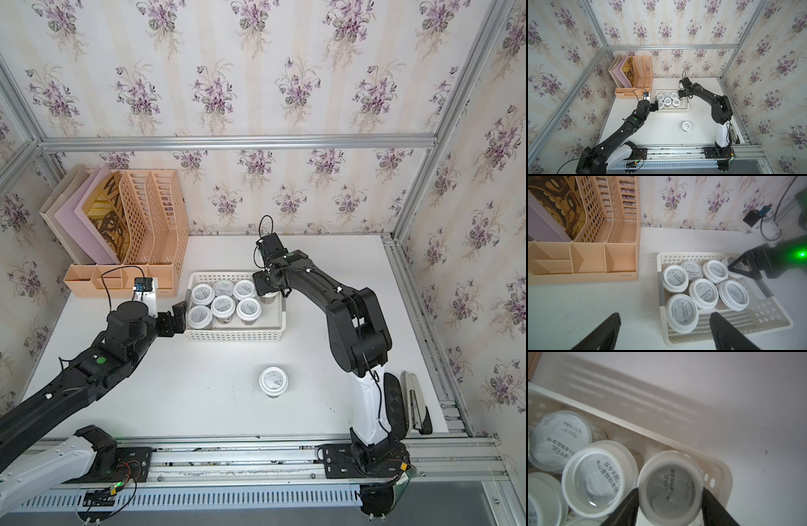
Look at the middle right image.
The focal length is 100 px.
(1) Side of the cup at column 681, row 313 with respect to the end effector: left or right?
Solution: I'm going with right.
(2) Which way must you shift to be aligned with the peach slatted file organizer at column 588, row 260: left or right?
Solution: Going by the photo, left.
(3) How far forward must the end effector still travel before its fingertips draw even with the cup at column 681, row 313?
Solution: 0.077m more.
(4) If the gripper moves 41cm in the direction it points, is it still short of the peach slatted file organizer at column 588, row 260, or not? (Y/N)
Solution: N
